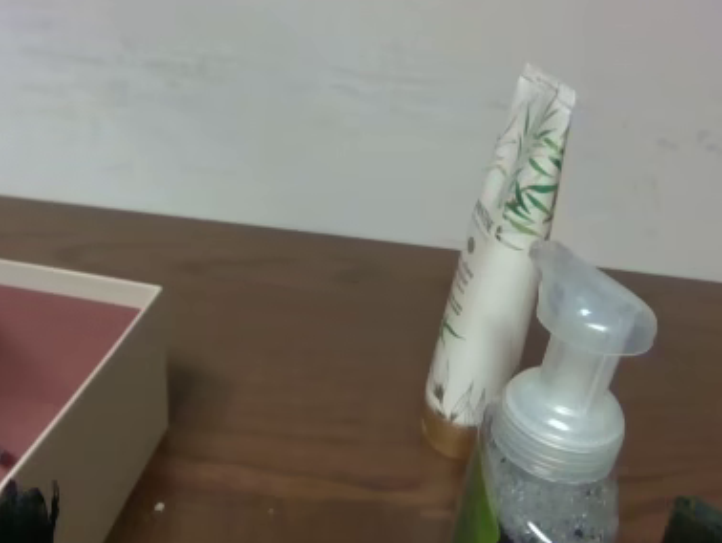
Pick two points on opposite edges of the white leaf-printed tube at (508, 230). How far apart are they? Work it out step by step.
Real size: about 20.5 cm
Endpoints: (450, 456), (549, 76)
Apparent size = sqrt((549 - 450)^2 + (456 - 76)^2) = 393 px
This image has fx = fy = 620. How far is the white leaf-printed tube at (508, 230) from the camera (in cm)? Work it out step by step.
Distance = focal length * real size / apparent size = 620 * 20.5 / 393 = 32.3 cm
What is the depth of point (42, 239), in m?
0.54
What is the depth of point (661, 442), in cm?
39.0
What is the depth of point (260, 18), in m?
0.51
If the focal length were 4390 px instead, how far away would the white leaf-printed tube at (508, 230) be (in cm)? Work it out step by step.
Distance = focal length * real size / apparent size = 4390 * 20.5 / 393 = 229.0 cm
